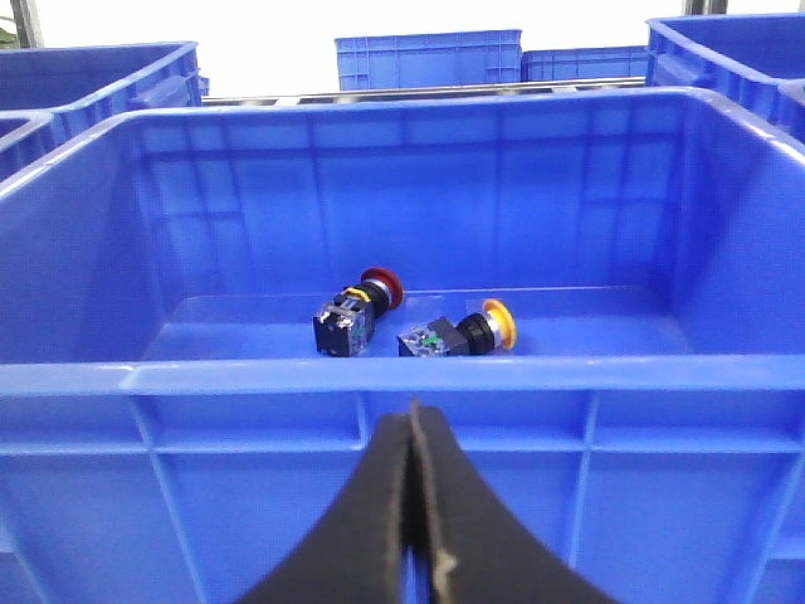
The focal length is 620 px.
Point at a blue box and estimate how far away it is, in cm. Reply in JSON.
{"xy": [462, 57], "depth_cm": 143.2}
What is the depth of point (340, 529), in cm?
7.6
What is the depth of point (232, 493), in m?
0.208
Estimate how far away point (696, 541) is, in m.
0.217
